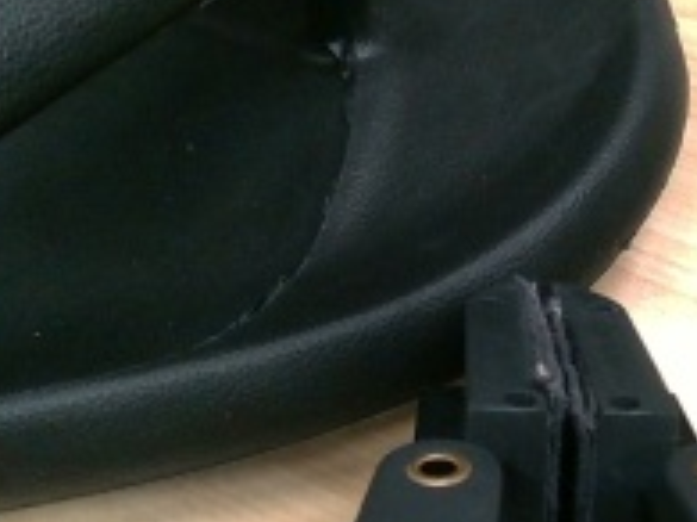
the spot at pixel [273, 423] distance from lens ... 89 millimeters
range the spot at pixel [630, 191] to the spot at pixel [591, 69] ... 22 millimeters
estimated depth of the spot at pixel [241, 366] ... 88 millimeters
the spot at pixel [359, 202] depth estimate ... 106 millimeters
range offset the spot at pixel [323, 8] behind the spot at pixel [641, 477] ... 57 millimeters
sensor-to-spot at pixel [630, 191] distance ... 99 millimeters
depth of the spot at pixel [591, 69] ... 111 millimeters
the spot at pixel [241, 366] / the spot at pixel [359, 202] distance ... 30 millimeters
